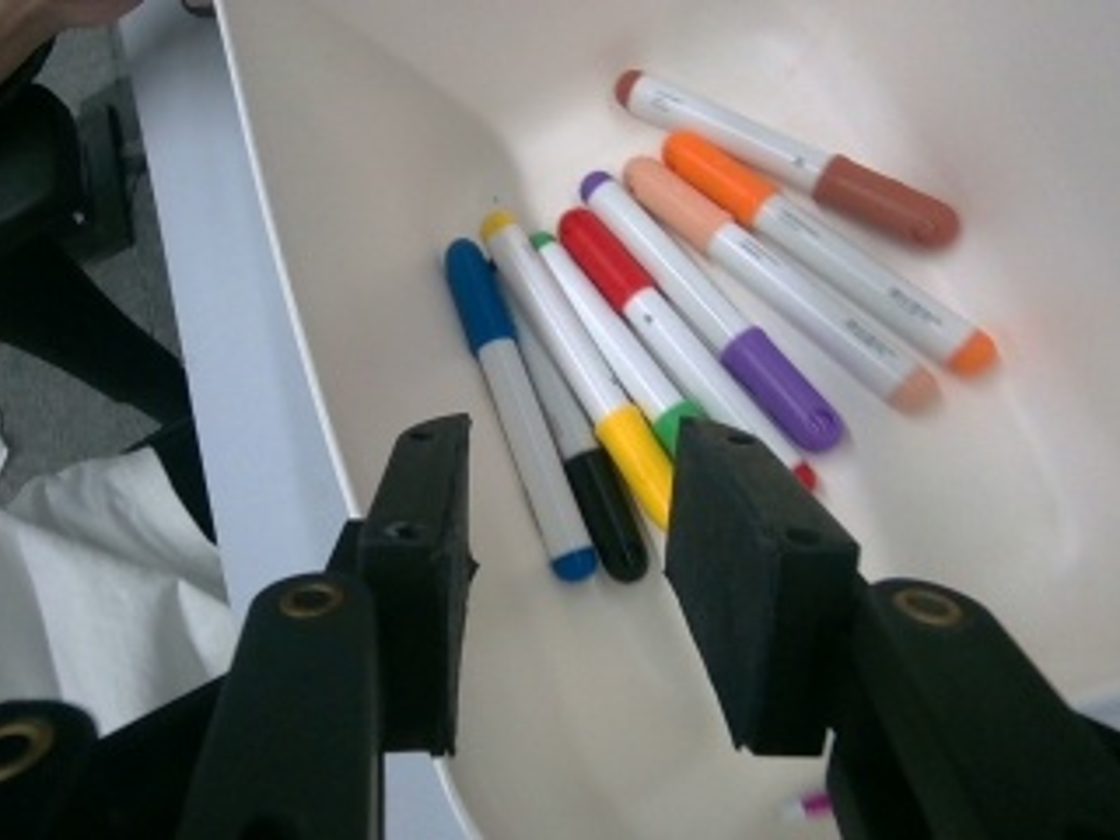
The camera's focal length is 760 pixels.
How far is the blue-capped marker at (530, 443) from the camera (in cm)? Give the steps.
True size ≈ 12.7 cm
Edge pixels: (457, 244), (580, 579)
Apparent size = √((580 - 457)² + (579 - 244)²) = 357 px
Depth = focal length · true size / apparent size = 760 · 12.7 / 357 = 27.0 cm
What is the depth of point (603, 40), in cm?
28.1
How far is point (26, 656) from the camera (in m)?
0.37
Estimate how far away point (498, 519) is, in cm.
24.5
